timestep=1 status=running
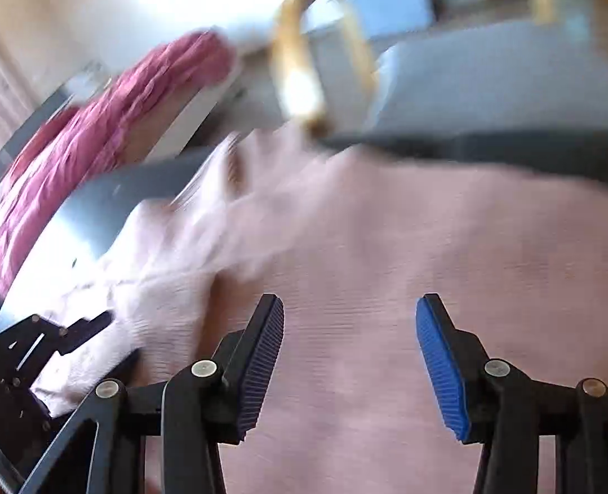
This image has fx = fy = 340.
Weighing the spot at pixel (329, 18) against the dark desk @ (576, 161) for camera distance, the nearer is the dark desk @ (576, 161).
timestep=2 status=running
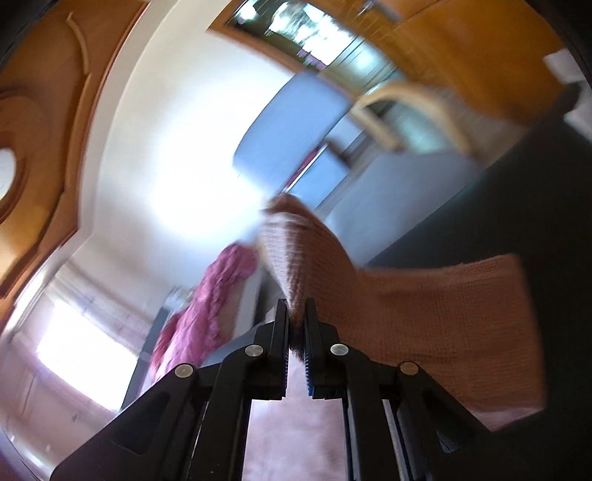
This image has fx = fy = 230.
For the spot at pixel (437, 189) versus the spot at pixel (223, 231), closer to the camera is the spot at pixel (437, 189).
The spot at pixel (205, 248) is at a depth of 120.6 in.
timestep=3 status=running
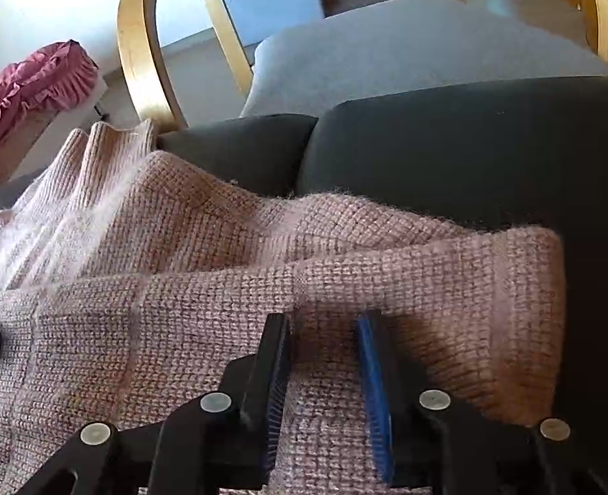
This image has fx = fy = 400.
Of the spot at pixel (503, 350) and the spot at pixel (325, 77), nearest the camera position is the spot at pixel (503, 350).
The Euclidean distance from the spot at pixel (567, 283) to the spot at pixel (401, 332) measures 2.7 in.
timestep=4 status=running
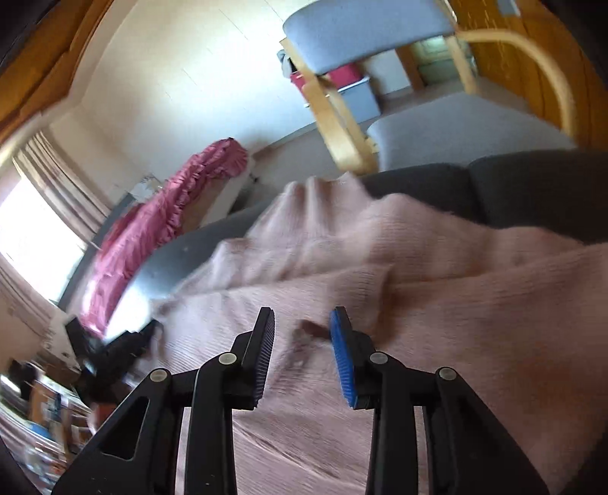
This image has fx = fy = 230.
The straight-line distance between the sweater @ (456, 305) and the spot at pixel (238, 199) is 76.1 in.
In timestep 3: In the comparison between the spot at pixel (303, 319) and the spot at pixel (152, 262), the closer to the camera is the spot at pixel (303, 319).
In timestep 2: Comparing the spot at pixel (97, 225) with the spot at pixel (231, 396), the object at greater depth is the spot at pixel (97, 225).
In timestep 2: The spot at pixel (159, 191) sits 99.9 in from the camera.
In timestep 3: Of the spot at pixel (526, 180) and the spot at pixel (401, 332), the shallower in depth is the spot at pixel (401, 332).
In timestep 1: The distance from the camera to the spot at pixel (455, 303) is 6.2 in.
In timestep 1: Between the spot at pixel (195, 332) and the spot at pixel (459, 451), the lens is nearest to the spot at pixel (459, 451).
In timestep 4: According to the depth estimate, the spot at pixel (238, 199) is 74.1 in from the camera.
